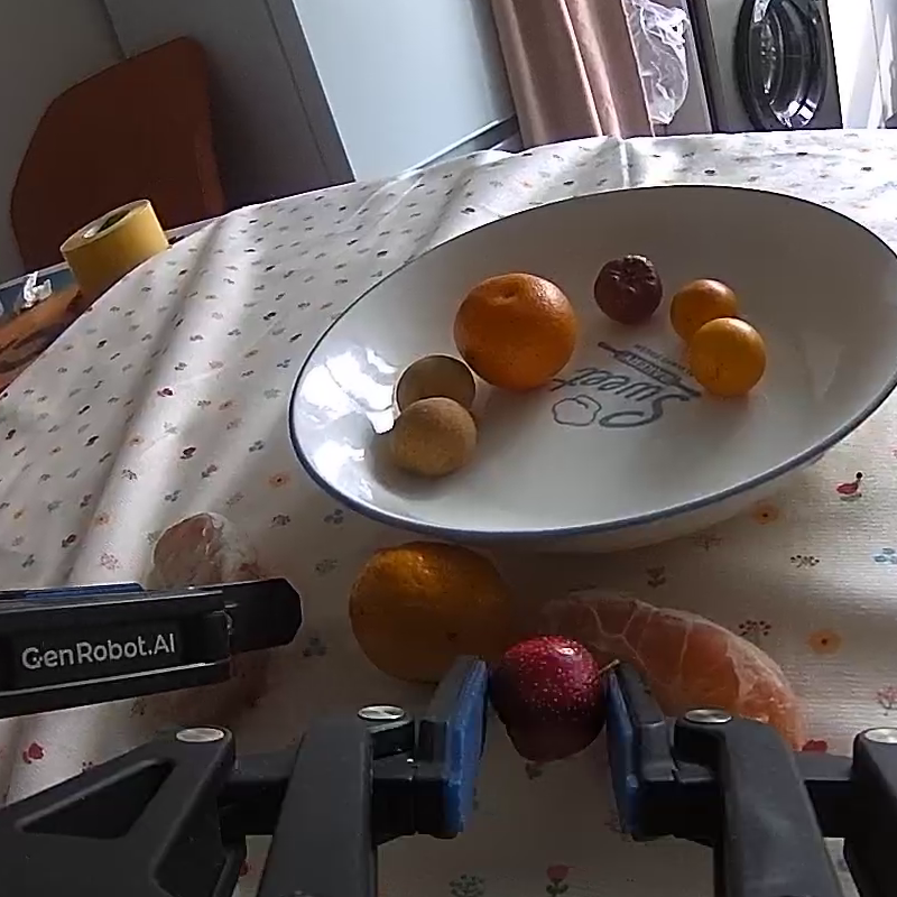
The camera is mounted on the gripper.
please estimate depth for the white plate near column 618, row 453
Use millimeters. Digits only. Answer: 266
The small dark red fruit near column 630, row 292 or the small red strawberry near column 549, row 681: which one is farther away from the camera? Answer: small dark red fruit
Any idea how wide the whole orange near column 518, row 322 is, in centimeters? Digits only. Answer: 4.1
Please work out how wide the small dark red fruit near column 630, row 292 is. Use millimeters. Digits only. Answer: 26
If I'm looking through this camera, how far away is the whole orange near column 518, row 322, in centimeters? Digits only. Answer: 28.5
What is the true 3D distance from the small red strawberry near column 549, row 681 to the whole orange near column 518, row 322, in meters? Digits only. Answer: 0.178
